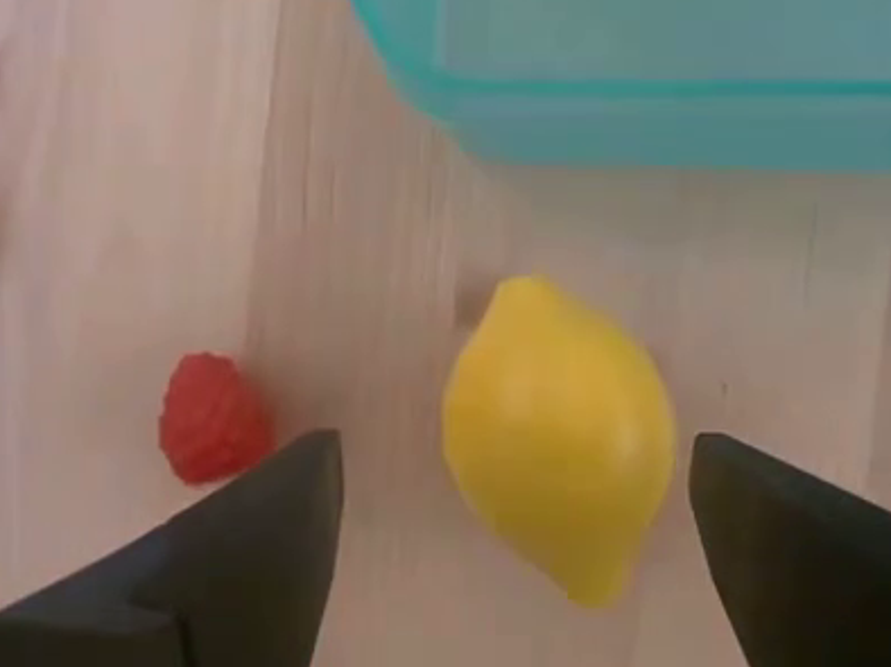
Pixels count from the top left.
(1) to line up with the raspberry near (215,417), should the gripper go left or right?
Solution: Left
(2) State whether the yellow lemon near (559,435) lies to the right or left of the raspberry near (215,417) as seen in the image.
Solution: Right
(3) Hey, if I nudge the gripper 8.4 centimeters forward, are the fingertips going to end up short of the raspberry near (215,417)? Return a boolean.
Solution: False
